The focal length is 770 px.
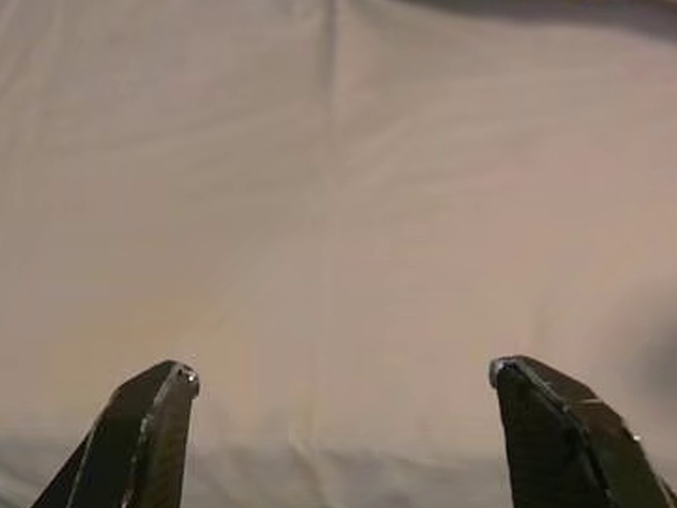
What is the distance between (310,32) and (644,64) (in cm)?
22.6

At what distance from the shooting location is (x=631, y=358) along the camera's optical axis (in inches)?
14.38

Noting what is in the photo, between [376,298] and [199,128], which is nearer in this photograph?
[376,298]

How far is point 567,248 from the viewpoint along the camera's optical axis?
1.335 ft

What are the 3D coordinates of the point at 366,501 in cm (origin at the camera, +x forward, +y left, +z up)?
(37.0, -1.4, -12.1)

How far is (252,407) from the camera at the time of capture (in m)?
0.389

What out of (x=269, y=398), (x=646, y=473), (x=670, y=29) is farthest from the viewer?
(x=670, y=29)

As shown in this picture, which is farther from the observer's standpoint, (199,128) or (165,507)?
(199,128)

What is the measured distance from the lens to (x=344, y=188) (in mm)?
464

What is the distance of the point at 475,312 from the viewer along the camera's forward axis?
1.300 feet

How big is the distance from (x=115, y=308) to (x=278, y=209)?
0.114 metres

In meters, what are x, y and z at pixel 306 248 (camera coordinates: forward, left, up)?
(0.444, 0.019, 0.003)

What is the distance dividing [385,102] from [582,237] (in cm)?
16.0

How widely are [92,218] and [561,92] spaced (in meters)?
0.302

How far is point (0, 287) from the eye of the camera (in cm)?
47.3

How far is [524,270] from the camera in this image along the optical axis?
1.328 ft

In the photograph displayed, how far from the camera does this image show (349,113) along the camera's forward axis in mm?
502

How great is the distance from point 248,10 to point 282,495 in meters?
0.380

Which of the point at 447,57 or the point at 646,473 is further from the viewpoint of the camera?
the point at 447,57

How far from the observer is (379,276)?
421 mm

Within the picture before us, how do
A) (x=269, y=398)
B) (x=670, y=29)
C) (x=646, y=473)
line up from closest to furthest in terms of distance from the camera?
(x=646, y=473) < (x=269, y=398) < (x=670, y=29)

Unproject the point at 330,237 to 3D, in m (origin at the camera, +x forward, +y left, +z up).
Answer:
(0.444, 0.005, 0.009)

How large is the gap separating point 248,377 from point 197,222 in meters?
0.120
